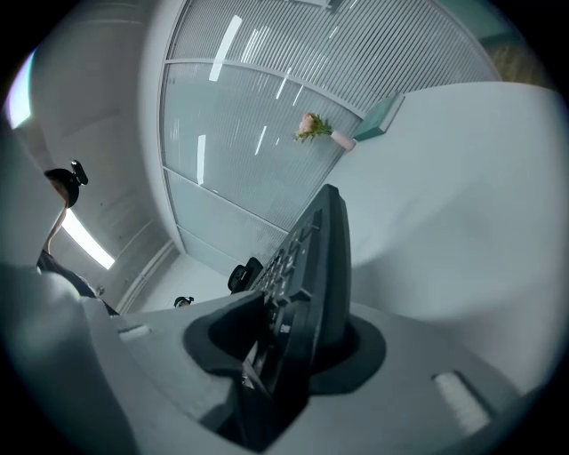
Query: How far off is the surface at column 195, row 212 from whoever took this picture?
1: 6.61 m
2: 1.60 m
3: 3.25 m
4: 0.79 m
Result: 2
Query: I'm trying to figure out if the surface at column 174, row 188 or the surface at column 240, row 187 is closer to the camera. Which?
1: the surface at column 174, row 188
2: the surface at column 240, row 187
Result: 2
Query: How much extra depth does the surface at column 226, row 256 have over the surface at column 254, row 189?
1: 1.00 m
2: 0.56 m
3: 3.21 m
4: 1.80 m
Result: 1
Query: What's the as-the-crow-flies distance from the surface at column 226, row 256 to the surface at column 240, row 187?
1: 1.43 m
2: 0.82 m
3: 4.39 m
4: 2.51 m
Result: 1
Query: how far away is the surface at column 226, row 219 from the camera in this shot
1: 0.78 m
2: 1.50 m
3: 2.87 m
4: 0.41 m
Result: 2
